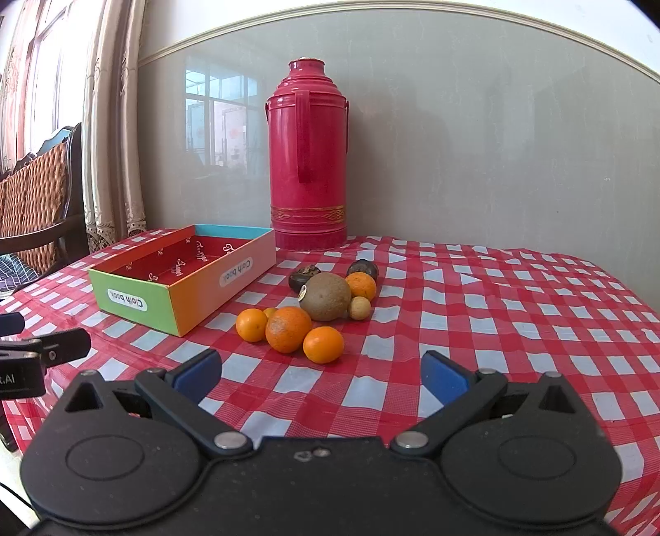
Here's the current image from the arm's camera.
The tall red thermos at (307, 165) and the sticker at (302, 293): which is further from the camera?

The tall red thermos.

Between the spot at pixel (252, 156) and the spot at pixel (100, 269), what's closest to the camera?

The spot at pixel (100, 269).

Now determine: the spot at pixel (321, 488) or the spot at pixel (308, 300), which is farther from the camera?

The spot at pixel (308, 300).

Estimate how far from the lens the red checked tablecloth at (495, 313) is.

31.5cm.

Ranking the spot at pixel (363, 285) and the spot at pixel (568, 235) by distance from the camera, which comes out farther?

The spot at pixel (568, 235).

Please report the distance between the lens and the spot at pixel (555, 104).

42.3cm.

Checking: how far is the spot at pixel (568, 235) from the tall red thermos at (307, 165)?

56.9cm.

